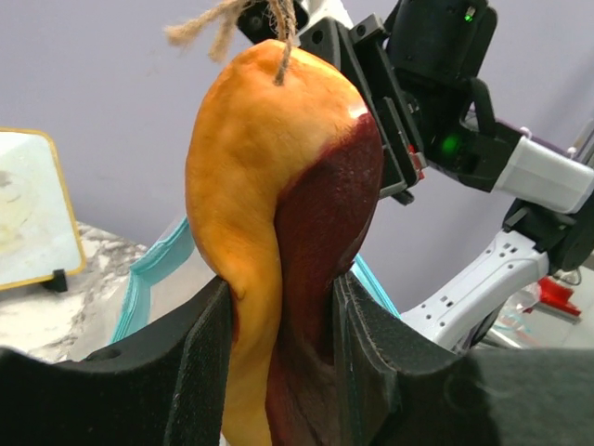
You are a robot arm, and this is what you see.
1. What is the distance between the camera and the point at (342, 155)? Reply in plain English.
That's 117 mm.
2. Which is further into the scene, the point at (14, 116) or the point at (249, 133)? Reply in plain English.
The farther one is the point at (14, 116).
3. Which lies at a shorter distance from the camera: the point at (257, 347) or the point at (511, 338)? Reply in plain English.
That would be the point at (257, 347).
